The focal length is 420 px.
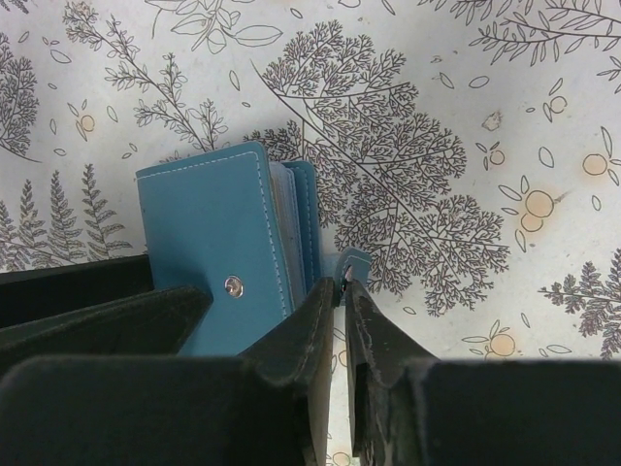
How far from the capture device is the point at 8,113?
21.5 centimetres

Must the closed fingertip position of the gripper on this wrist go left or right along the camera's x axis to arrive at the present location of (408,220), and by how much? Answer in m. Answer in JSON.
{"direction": "right", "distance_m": 0.030}

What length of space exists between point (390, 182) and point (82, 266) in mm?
133

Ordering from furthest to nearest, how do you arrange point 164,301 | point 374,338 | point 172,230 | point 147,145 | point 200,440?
point 147,145 → point 172,230 → point 164,301 → point 374,338 → point 200,440

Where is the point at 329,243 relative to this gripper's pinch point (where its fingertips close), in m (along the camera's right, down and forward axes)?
(-0.002, -0.016, 0.033)

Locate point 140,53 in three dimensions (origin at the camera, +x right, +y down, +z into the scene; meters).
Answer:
(-0.075, -0.079, 0.191)

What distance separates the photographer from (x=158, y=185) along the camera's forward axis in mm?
177

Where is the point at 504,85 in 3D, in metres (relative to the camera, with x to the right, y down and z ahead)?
(0.073, -0.056, 0.154)

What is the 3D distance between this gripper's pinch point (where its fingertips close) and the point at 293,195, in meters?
0.042

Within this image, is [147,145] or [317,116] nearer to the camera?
[317,116]

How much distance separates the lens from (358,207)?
0.176m

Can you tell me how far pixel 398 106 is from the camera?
0.543 feet

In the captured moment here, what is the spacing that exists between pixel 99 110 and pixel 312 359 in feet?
0.570

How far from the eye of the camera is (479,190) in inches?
6.37

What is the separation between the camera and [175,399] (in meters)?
0.033

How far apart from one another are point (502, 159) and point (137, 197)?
0.162m

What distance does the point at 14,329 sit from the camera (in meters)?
0.130

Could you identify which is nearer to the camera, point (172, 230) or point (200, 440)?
point (200, 440)

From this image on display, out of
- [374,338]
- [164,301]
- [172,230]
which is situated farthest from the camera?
[172,230]

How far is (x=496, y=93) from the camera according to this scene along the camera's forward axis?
0.155 meters

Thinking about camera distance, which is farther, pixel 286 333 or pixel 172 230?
pixel 172 230

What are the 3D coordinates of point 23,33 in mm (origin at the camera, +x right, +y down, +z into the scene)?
(-133, -93, 205)

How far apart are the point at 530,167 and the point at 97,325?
16.4 cm

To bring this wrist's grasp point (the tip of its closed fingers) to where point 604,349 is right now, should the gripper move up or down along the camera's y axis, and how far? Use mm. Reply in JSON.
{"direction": "down", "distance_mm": 27}

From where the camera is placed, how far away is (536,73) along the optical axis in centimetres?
15.0

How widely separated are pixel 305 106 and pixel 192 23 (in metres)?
0.061

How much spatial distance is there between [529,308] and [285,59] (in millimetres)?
143
